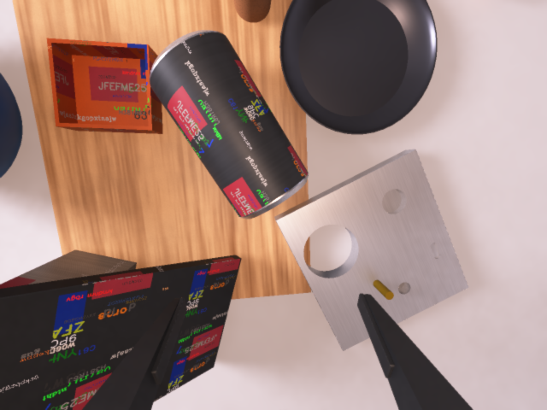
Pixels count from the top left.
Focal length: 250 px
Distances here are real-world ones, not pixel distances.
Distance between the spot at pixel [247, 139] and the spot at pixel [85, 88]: 157 mm
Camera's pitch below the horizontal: 80 deg
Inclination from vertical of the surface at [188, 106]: 62 deg
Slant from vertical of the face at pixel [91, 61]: 88 deg
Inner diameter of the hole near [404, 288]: 13 mm
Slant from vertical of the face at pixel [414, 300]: 90 deg
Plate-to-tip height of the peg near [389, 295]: 23 mm
